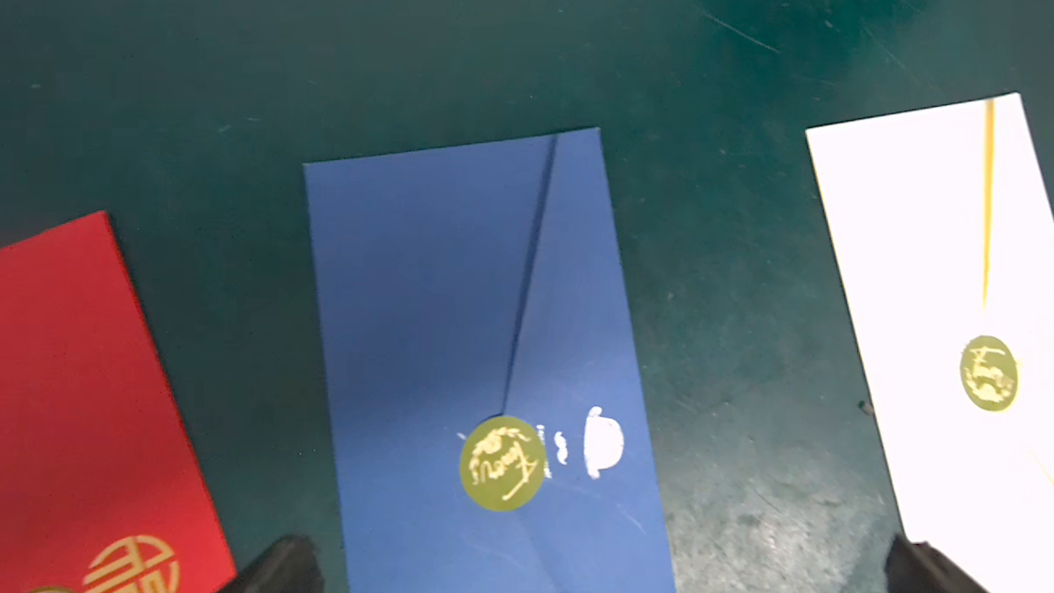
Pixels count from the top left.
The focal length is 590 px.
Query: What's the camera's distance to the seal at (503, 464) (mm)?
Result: Around 208 millimeters.
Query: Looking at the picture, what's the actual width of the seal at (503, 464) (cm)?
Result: I'd say 3.0 centimeters.
